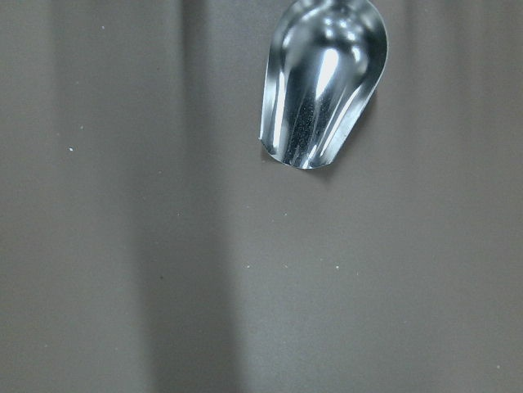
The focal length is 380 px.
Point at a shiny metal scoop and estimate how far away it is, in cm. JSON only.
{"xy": [328, 56], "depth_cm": 32.1}
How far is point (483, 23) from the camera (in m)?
0.341
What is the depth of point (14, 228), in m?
0.362
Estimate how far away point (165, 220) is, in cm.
35.7
